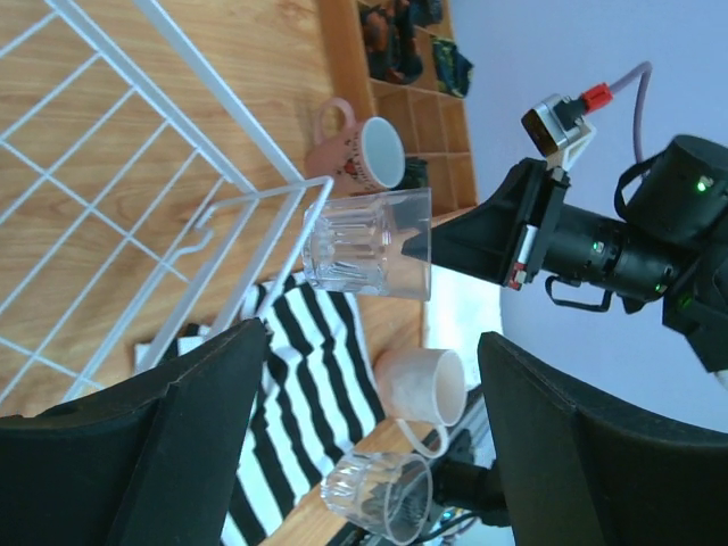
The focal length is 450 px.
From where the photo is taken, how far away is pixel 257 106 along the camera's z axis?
0.423 m

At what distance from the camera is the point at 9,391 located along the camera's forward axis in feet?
0.830

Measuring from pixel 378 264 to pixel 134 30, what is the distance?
0.848 ft

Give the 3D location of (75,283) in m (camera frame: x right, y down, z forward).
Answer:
(-0.196, 0.005, 0.292)

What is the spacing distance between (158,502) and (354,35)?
50.5 centimetres

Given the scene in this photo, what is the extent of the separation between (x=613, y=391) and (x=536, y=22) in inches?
25.64

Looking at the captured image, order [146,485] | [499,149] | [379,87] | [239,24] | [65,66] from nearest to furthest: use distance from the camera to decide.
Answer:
[146,485], [65,66], [239,24], [379,87], [499,149]

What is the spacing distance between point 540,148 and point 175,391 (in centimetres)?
34.8

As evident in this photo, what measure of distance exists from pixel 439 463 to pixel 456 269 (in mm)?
399

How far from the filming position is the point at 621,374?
0.780 metres

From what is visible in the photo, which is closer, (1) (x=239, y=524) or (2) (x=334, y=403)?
(1) (x=239, y=524)

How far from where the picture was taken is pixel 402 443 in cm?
58.8

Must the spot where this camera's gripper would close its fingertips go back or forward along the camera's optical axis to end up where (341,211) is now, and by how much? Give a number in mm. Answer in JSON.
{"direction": "forward", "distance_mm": 152}

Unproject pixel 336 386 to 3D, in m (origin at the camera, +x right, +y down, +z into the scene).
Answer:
(-0.037, 0.117, 0.475)

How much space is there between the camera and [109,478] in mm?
64

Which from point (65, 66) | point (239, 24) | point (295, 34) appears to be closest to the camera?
point (65, 66)

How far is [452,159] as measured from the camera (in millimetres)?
681

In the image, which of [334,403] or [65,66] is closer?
[65,66]

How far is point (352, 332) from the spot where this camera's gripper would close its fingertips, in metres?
0.350

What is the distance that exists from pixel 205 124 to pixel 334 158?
0.121 metres

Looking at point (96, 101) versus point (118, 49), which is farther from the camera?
point (96, 101)

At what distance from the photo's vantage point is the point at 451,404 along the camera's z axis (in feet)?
1.772

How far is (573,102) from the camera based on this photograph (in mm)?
335

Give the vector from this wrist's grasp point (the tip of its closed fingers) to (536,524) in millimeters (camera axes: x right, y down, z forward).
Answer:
(36, 34, -56)

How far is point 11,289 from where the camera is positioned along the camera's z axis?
264 millimetres

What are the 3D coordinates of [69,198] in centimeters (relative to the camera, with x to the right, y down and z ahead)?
(-20.0, -5.2, 29.1)

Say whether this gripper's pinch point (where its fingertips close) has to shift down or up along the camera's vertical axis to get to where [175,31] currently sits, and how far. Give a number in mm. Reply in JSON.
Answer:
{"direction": "up", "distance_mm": 153}
